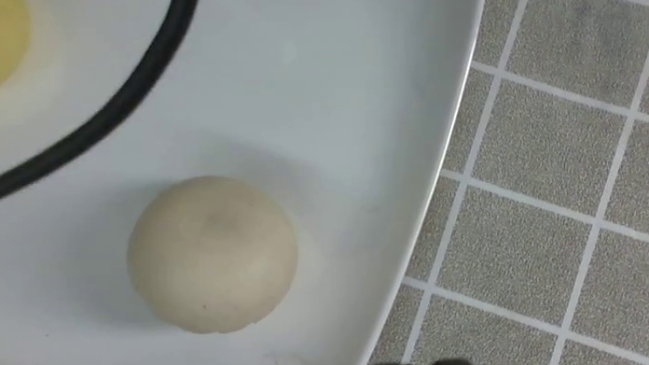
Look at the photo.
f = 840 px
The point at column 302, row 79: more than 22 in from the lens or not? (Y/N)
N.
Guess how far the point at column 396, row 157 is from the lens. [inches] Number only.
11.7
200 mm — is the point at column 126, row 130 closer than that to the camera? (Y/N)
N.
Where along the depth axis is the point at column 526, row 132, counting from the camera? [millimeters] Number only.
300
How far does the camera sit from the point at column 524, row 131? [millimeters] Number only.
300
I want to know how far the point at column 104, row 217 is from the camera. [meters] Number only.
0.310
